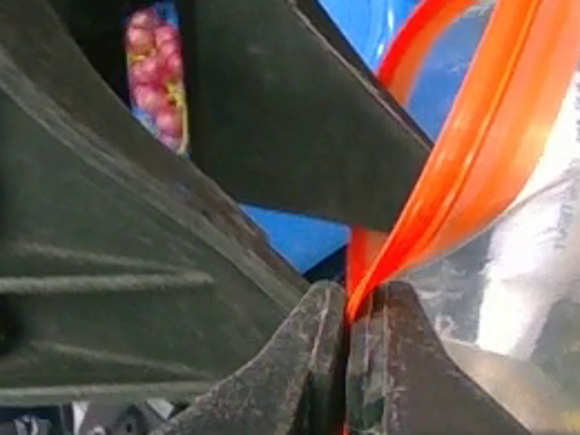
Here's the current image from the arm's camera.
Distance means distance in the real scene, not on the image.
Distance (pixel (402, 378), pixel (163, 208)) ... 7.4 cm.
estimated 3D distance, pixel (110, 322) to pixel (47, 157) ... 3.3 cm.
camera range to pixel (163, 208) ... 16.4 cm.
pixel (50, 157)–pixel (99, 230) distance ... 1.5 cm.
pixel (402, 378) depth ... 10.1 cm.
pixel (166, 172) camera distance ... 16.5 cm.
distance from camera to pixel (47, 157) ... 17.1 cm.
